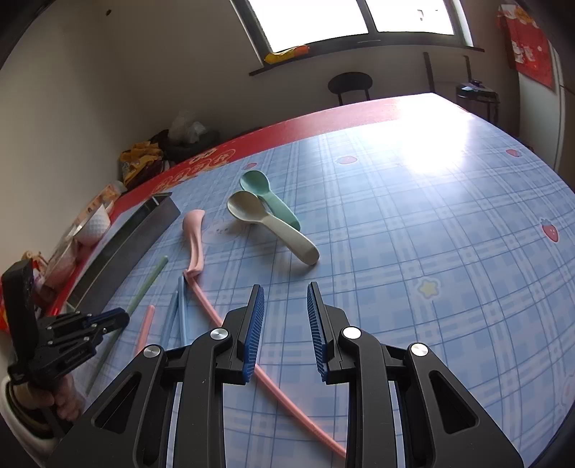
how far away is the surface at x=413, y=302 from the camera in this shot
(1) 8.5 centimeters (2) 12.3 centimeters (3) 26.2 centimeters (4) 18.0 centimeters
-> (2) 12.3 centimeters
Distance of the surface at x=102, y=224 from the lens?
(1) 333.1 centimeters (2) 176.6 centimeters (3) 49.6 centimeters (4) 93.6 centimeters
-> (3) 49.6 centimeters
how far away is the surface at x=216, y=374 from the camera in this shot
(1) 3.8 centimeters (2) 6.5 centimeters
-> (2) 6.5 centimeters
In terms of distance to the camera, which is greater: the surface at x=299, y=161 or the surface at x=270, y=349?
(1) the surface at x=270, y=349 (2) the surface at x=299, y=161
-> (2) the surface at x=299, y=161
